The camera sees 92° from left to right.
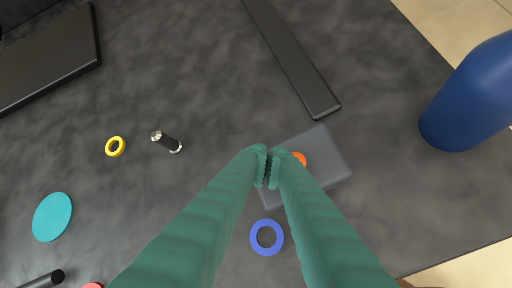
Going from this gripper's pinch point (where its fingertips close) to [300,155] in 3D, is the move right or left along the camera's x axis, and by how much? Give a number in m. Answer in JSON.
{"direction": "right", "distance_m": 0.045}

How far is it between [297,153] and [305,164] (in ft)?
0.060

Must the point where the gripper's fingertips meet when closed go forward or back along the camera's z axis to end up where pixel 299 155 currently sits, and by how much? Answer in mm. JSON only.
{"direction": "forward", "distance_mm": 30}

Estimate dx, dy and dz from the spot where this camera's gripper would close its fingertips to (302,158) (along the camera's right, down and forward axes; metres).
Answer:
(0.048, -0.007, 0.028)

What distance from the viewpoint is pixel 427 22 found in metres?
1.345

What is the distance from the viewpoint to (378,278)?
8.6 cm

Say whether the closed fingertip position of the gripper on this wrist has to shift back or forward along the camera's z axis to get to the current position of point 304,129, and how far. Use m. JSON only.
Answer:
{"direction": "forward", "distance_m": 0.093}

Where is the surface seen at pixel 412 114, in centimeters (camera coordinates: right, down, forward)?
(22.7, -4.3, 36.0)

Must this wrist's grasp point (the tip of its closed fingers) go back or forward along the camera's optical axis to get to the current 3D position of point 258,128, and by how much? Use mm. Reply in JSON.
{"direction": "forward", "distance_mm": 115}

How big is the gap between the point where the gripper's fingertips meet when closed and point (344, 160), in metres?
0.107

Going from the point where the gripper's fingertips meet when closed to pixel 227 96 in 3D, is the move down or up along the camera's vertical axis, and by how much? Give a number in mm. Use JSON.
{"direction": "up", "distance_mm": 113}

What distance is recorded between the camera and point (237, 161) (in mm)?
228

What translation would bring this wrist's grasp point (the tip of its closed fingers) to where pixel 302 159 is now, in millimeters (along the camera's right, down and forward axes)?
(47, -5, 27)

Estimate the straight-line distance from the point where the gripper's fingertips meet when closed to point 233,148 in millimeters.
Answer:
127

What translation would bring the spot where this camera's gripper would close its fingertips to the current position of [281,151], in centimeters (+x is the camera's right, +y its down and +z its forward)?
(1.5, -1.7, -1.3)

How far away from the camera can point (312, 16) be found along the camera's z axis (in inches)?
18.36

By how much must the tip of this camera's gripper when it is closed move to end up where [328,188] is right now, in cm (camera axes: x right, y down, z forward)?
(8.4, 3.4, 3.3)

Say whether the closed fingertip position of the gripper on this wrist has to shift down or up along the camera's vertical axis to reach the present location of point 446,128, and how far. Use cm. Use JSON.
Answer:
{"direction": "up", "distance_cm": 4.4}
